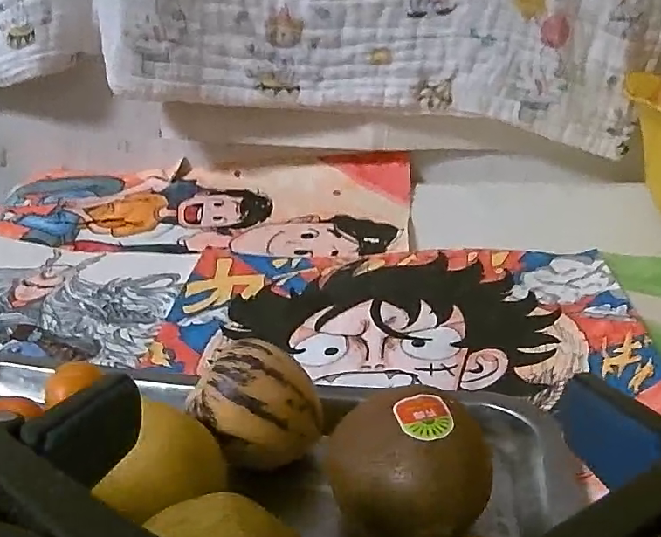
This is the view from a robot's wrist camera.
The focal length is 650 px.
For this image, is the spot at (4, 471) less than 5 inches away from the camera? yes
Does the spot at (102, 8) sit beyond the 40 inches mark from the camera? no
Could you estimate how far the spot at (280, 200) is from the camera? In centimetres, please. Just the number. 53.3
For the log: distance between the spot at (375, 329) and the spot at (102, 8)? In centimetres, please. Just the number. 33.0
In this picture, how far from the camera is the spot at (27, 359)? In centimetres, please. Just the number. 31.6
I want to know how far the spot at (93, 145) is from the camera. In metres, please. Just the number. 0.586
